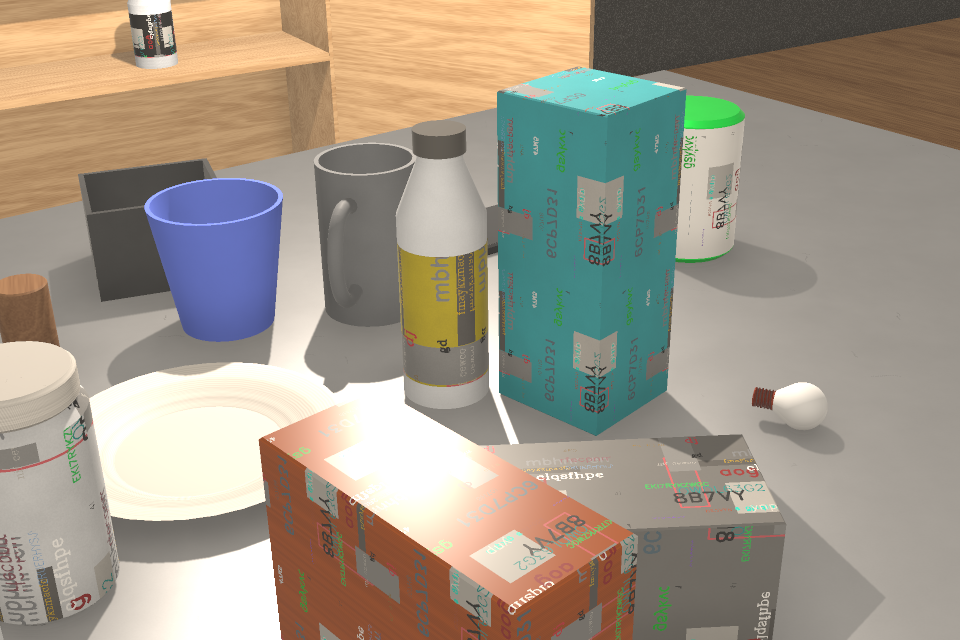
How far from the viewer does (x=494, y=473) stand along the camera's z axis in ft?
1.013

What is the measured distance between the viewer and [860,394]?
2.314ft

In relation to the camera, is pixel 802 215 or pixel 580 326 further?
pixel 802 215

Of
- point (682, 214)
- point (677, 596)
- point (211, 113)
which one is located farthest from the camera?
point (211, 113)

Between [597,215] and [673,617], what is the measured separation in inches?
8.43

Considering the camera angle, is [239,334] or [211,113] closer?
[239,334]

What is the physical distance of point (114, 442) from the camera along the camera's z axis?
0.658 meters

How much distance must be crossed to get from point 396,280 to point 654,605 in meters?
0.354

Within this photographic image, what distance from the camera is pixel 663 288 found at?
673mm

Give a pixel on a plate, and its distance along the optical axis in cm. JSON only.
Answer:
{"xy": [195, 436], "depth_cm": 66.5}

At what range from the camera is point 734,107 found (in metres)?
0.866

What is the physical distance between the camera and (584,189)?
61.0cm

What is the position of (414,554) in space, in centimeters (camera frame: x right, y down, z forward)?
(-1.6, 5.7, 28.4)

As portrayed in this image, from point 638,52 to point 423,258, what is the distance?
3.745 m

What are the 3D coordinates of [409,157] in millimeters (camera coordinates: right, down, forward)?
(-47, -109, 792)

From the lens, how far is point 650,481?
1.654ft

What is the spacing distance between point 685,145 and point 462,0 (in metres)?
0.749

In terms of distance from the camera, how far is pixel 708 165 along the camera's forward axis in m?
0.848

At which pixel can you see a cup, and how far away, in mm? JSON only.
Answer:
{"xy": [220, 256], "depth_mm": 743}
